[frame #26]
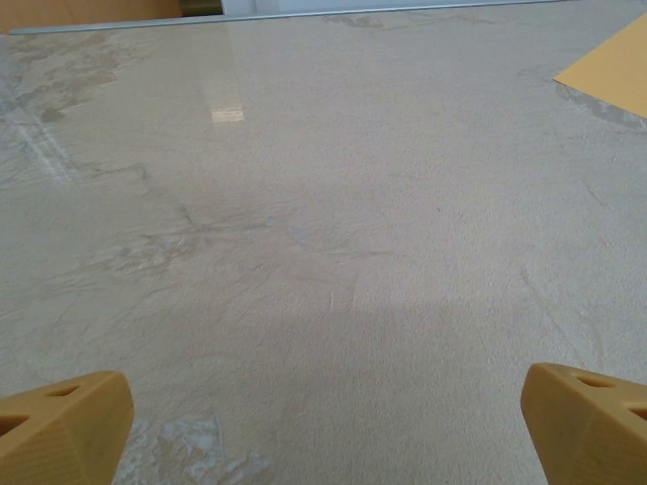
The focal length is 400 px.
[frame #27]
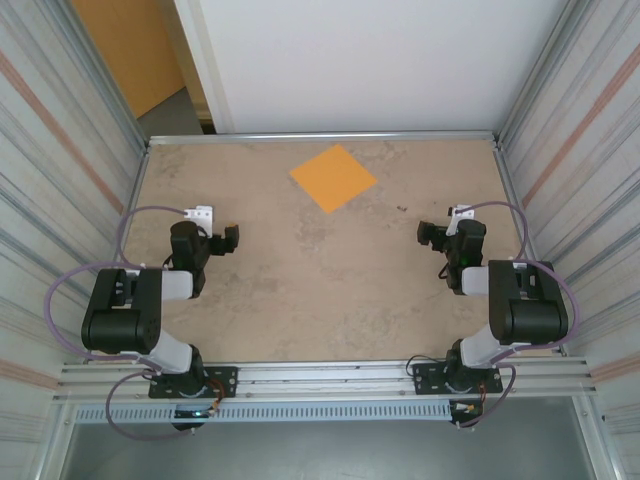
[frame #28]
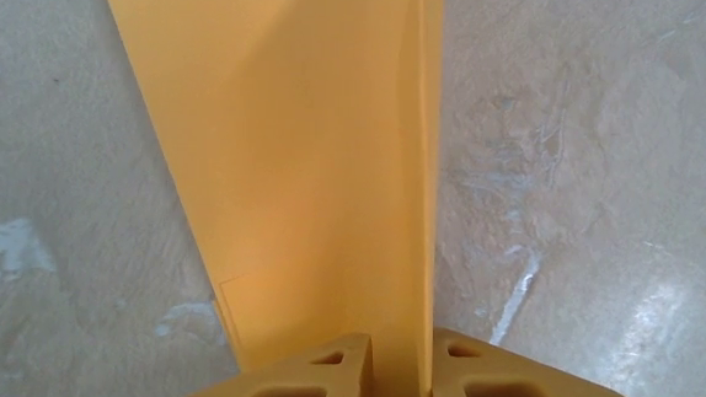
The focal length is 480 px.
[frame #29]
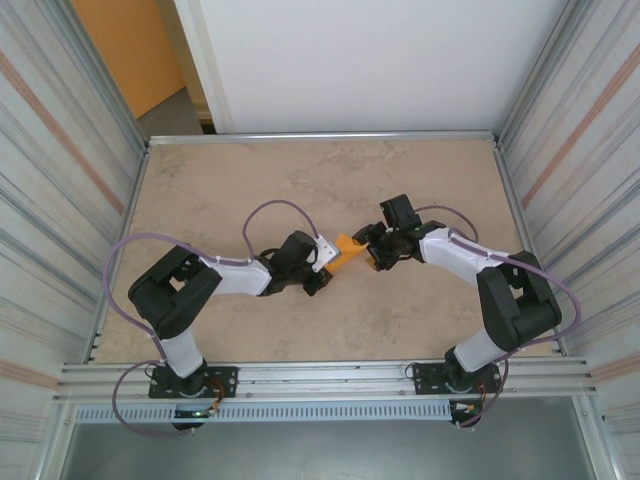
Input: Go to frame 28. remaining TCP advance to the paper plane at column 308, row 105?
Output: 35 millimeters.
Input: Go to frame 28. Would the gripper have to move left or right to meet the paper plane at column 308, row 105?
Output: Left.
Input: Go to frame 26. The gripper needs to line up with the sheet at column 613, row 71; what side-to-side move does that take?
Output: 214 millimeters to the right.
